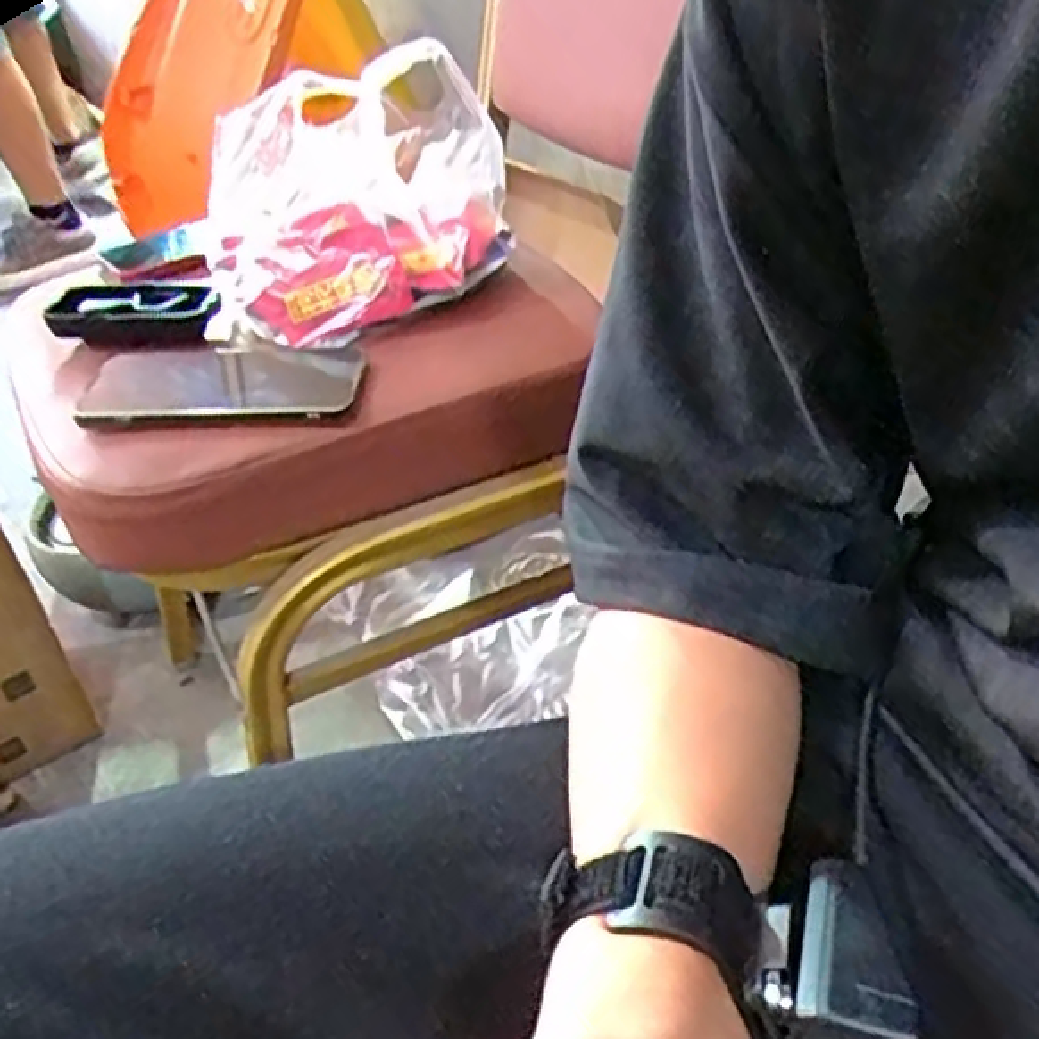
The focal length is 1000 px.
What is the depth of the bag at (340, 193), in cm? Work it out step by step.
Edge pixels: (316, 72), (316, 348)
Actual size ≈ 19.3 cm
Size in pixels = 348 - 72 = 276 px
Depth = focal length × actual size / size in pixels = 1000 × 19.3 / 276 = 69.9 cm
